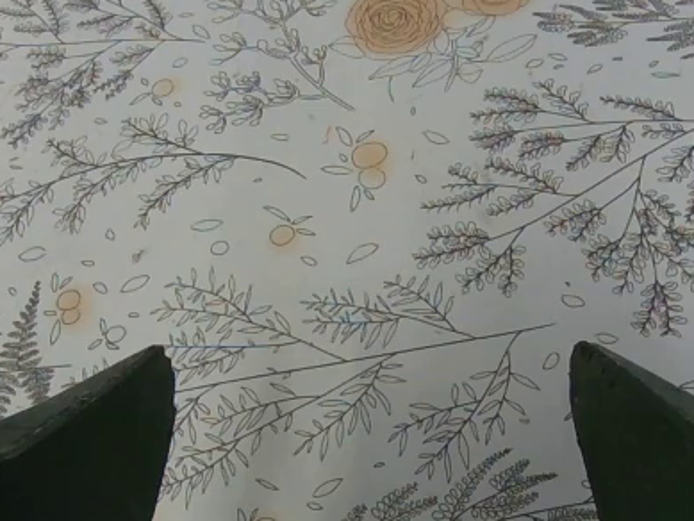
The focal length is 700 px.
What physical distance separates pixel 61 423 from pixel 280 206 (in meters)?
0.15

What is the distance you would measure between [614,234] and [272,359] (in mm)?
115

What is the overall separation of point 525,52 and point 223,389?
0.16 m

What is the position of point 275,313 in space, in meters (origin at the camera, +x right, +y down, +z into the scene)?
(-0.023, 0.017, 0.229)

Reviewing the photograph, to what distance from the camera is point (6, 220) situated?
269mm

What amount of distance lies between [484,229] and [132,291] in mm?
121

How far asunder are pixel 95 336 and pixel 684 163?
0.669ft

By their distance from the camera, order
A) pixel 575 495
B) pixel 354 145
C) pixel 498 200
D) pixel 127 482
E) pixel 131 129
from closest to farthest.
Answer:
pixel 127 482 < pixel 575 495 < pixel 498 200 < pixel 354 145 < pixel 131 129

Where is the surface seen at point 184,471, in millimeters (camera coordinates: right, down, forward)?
(-49, 64, 211)

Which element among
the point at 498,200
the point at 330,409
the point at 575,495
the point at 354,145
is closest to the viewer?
the point at 575,495

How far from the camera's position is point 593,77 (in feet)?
0.81

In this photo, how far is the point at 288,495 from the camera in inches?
7.95

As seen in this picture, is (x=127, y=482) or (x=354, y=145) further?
(x=354, y=145)

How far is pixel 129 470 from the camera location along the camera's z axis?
0.12m

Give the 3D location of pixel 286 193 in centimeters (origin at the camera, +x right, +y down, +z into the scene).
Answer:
(-2.1, -2.4, 25.0)

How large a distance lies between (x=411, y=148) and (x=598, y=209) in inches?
2.66

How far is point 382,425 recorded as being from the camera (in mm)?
206

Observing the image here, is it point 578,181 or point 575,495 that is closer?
point 575,495

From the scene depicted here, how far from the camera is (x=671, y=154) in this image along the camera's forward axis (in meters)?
0.23

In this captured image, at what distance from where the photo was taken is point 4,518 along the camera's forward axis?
3.29 inches

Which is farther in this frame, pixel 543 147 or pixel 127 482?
pixel 543 147

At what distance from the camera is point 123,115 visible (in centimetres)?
28.2

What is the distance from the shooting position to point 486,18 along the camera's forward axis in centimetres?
26.8
